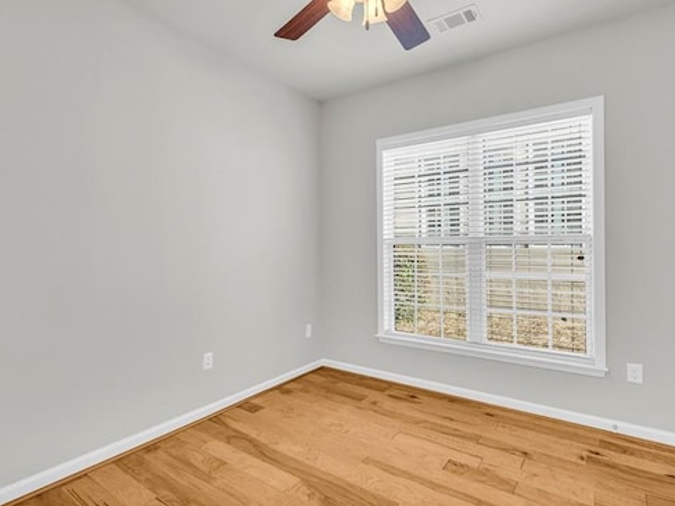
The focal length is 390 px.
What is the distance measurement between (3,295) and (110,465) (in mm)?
1088

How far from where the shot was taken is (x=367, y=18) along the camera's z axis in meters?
1.69

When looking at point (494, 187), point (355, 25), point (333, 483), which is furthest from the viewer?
point (494, 187)

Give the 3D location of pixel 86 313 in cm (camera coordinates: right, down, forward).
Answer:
(-139, 34, 218)

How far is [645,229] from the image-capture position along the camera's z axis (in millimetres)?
2414

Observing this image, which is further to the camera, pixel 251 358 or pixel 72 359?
pixel 251 358

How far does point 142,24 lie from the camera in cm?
240

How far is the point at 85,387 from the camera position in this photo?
2.19 m

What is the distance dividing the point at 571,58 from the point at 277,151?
2305 mm

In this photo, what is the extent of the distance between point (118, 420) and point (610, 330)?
10.2 ft

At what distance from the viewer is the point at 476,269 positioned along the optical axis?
3.10m

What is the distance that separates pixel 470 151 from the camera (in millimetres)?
3083

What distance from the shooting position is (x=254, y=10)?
7.71 feet

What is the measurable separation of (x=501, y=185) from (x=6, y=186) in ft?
9.98

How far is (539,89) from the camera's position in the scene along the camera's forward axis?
2.73 metres

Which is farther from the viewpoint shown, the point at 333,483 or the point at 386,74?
the point at 386,74

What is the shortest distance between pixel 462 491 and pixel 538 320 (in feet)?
4.60

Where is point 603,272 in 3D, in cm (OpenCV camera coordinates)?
(173, 12, 255)

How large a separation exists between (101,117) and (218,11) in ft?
3.14

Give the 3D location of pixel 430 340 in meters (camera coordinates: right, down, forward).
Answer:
(0.78, 0.73, 3.32)

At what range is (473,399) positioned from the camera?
3074 millimetres

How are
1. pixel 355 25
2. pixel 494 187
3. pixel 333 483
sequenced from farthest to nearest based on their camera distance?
pixel 494 187 → pixel 355 25 → pixel 333 483

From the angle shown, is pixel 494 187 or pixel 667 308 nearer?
pixel 667 308
